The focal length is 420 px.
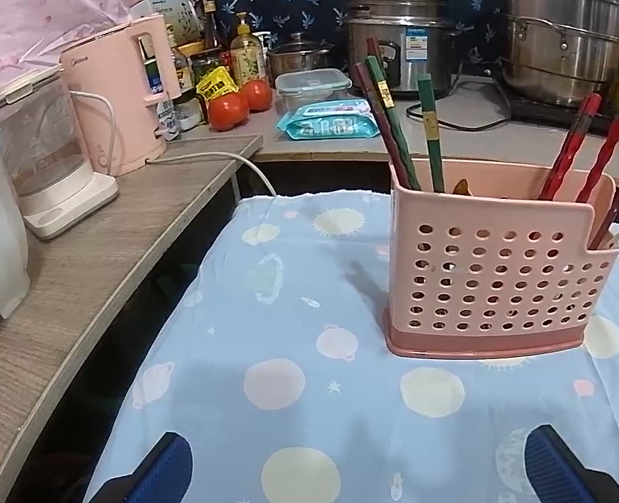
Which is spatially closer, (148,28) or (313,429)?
(313,429)

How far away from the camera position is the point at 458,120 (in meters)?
0.747

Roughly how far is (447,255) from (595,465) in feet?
0.629

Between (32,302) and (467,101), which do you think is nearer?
(32,302)

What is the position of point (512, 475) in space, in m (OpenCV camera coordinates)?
(0.136, 0.149, 0.225)

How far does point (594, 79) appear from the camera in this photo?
0.644 meters

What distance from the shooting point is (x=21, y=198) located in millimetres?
506

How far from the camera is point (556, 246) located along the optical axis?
25.2cm

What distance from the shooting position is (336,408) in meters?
0.290

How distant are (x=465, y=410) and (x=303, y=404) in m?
0.122

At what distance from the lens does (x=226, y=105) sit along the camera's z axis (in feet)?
2.638

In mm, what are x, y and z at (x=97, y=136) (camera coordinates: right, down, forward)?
(-345, -196, 593)

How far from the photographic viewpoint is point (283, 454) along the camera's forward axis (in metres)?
0.264

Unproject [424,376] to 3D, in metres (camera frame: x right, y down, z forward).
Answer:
(0.089, 0.096, 0.303)

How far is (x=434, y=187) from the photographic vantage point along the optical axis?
24.7 cm

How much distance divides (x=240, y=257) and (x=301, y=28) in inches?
37.89

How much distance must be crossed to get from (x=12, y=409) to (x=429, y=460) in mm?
337

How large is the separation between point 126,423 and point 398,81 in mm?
818

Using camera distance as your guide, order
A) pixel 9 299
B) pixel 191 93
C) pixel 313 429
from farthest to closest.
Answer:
1. pixel 191 93
2. pixel 9 299
3. pixel 313 429

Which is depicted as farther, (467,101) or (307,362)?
(467,101)

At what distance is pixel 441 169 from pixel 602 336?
24.3cm

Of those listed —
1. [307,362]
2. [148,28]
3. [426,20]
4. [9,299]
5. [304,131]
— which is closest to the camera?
[307,362]

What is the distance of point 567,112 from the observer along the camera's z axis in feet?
2.249
